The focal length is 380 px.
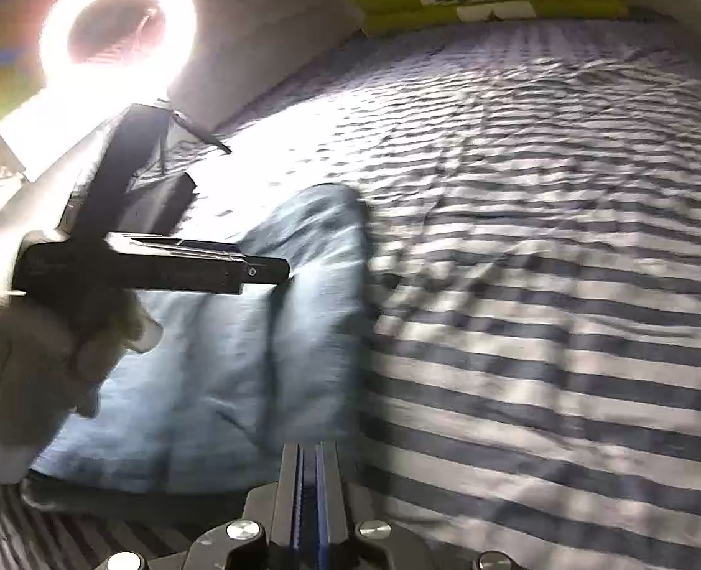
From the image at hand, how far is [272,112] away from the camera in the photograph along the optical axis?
72.4cm

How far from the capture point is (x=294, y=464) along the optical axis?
10.0cm

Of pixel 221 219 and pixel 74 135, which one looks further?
pixel 74 135

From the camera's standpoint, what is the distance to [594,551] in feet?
0.282

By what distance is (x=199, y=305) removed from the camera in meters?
0.255

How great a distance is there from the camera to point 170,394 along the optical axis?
0.204m

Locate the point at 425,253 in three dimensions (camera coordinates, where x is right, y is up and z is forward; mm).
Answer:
(44, 19, 224)

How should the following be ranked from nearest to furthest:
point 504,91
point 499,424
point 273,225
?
point 499,424 → point 273,225 → point 504,91

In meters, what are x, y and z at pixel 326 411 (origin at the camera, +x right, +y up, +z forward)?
(-0.010, -0.053, 0.156)

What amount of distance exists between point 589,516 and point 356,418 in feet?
0.346

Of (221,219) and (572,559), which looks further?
(221,219)

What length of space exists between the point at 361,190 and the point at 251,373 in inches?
7.32

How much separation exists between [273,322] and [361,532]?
0.488 feet

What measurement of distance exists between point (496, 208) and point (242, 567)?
0.232 metres

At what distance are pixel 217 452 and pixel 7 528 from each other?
273 mm

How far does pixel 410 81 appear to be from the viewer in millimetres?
527

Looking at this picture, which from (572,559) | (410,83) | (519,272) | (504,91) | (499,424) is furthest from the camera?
(410,83)

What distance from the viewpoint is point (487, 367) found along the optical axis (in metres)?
0.159

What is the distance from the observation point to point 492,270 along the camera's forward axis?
0.196 metres

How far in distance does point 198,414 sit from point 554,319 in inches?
7.32

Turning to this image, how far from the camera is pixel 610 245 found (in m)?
0.176

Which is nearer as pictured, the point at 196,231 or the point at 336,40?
the point at 196,231

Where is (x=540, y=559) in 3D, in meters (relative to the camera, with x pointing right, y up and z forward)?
(0.068, -0.087, 0.094)
